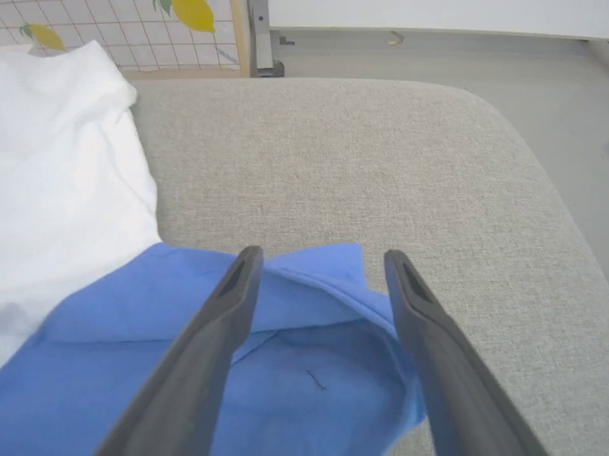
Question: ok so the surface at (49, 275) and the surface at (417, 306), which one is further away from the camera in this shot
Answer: I think the surface at (49, 275).

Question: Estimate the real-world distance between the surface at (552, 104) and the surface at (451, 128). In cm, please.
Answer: ~84.9 cm

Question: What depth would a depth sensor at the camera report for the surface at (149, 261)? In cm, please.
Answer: Close to 17.6 cm.

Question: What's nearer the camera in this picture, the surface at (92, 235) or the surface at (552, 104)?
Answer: The closer one is the surface at (92, 235).

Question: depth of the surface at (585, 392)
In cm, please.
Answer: 17.9 cm or so.

